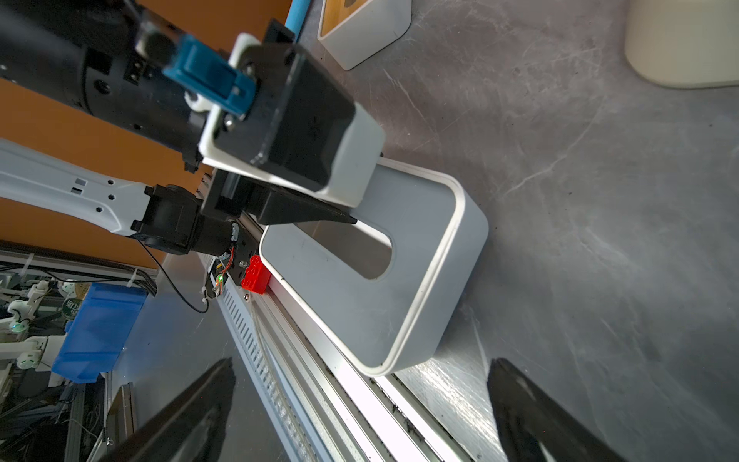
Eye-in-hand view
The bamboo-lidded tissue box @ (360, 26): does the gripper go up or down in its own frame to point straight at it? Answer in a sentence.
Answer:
To aim directly at the bamboo-lidded tissue box @ (360, 26), the end effector must shift, in its own frame, up.
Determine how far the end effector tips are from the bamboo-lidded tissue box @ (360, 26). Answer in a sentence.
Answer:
The Euclidean distance from the gripper fingertips to the bamboo-lidded tissue box is 15.7 inches.
